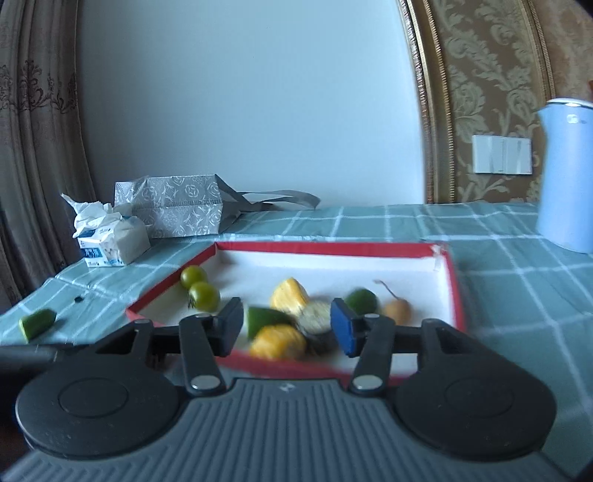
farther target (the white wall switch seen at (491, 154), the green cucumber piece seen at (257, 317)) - The white wall switch
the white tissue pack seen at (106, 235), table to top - 12 cm
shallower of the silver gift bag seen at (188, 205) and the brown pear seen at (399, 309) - The brown pear
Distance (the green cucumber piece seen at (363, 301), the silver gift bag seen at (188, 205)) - 42 cm
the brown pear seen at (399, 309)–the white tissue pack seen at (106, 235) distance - 48 cm
